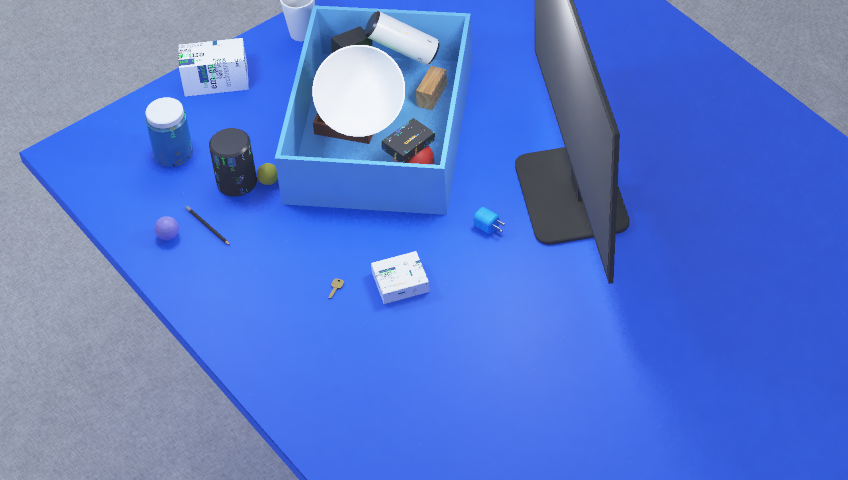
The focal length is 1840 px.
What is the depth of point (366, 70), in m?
3.34
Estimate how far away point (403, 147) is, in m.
3.25
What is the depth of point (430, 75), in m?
3.45
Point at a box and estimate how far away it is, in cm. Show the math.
Position in the image: (400, 277)
Opposite edges: (376, 283), (423, 271)
Size in pixels = √((423 - 376)² + (283 - 271)²) = 49 px
True size ≈ 8.4 cm
Depth = focal length × true size / size in pixels = 1840 × 8.4 / 49 = 315.4 cm
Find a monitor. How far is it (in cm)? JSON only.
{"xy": [590, 138], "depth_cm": 298.2}
